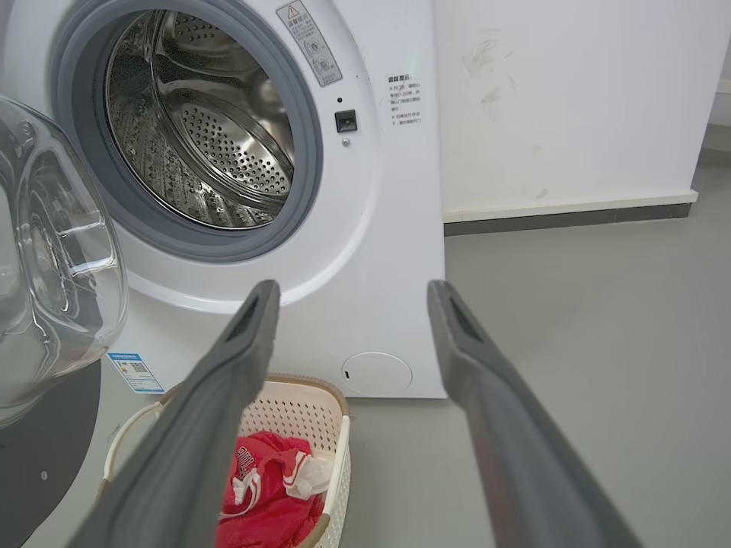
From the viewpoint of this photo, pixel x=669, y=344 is 27.3 inches away.
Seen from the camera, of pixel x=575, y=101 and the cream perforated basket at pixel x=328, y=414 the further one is pixel x=575, y=101.
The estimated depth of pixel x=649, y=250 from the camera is 36.4 inches.
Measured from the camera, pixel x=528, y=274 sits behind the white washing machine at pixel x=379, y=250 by 17.4 inches.
